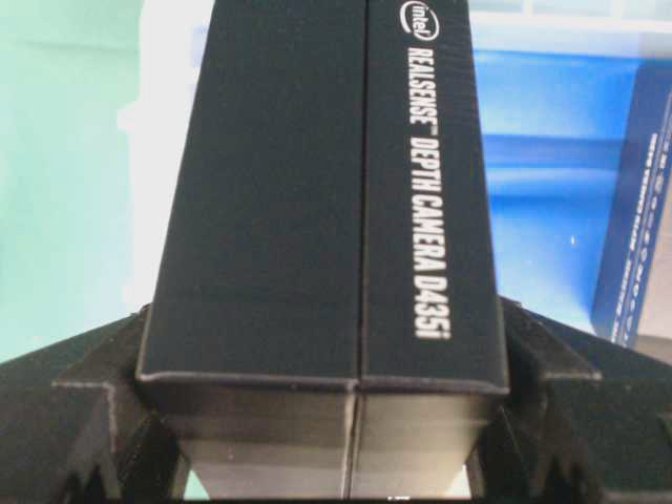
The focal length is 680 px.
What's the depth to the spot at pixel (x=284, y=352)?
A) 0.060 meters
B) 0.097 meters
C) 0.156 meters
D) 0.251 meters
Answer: B
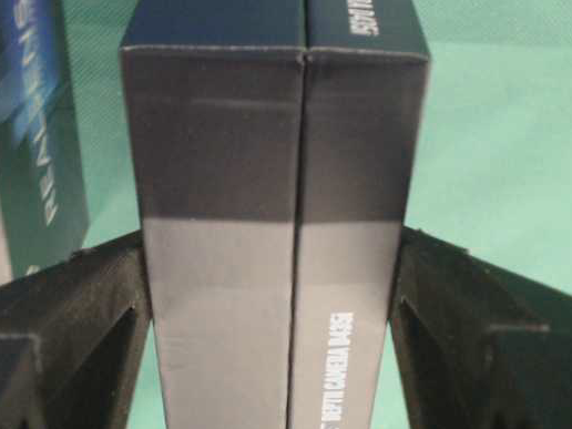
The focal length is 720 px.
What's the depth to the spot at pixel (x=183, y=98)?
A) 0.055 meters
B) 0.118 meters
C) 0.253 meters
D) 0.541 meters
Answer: B
